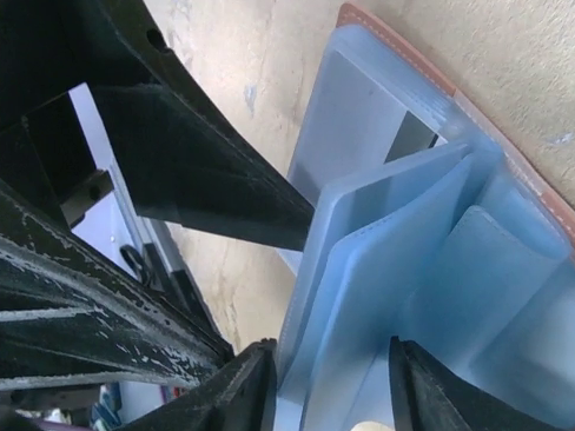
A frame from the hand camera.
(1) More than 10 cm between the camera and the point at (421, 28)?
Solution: Yes.
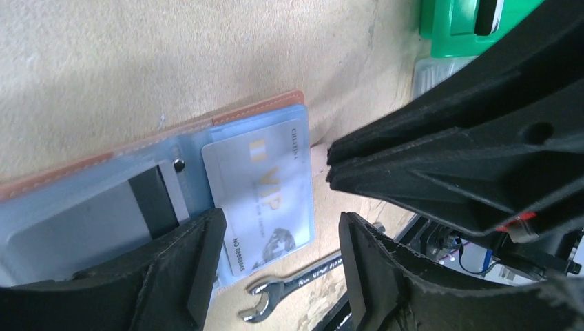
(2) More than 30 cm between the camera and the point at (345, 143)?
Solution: No.
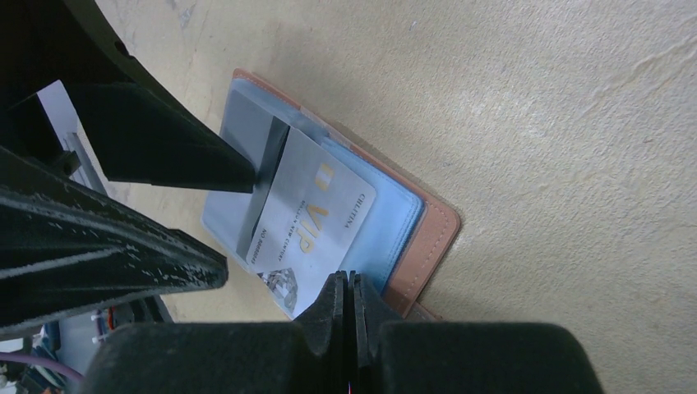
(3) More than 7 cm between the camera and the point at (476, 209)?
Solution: Yes.
